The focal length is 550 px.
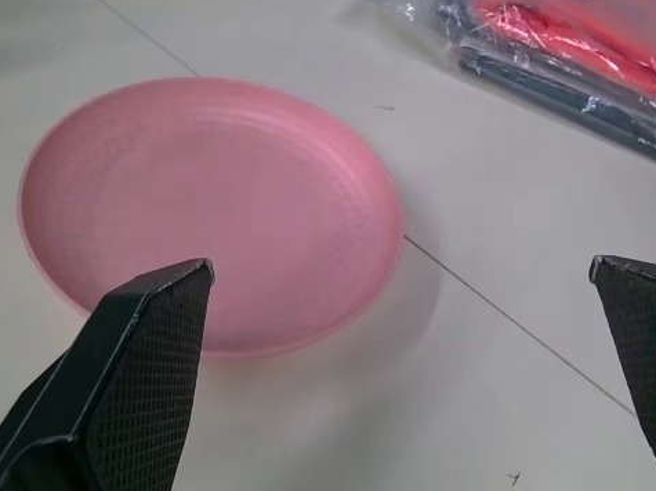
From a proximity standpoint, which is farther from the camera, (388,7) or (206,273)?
(388,7)

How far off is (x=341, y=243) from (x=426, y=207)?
0.077m

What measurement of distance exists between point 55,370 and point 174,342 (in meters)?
0.021

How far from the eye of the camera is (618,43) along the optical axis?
431 millimetres

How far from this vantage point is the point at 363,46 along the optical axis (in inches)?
18.56

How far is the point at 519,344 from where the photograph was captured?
0.311 metres

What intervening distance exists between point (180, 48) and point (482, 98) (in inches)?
9.90

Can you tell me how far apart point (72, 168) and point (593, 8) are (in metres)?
0.421

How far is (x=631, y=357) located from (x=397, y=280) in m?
0.226

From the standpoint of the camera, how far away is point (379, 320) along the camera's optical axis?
11.51 inches

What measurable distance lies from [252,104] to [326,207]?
0.271 feet

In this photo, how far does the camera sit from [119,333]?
6.8 centimetres

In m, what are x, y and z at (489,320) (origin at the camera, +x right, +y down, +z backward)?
(0.094, 0.044, -0.316)

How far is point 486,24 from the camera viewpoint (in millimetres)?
453

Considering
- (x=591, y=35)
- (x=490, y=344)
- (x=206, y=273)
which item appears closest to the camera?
(x=206, y=273)

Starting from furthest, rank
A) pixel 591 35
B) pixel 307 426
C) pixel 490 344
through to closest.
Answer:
pixel 591 35, pixel 490 344, pixel 307 426

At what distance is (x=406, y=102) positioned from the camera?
433 millimetres

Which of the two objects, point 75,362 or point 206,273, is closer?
point 75,362

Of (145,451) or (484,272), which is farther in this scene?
(484,272)

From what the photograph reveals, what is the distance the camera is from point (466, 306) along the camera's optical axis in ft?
1.047

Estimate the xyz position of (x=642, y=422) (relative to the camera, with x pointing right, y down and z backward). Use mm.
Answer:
(51, 29, -87)

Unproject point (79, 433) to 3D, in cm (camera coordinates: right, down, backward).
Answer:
(-2.6, 2.0, -5.7)

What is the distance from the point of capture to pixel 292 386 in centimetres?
25.0
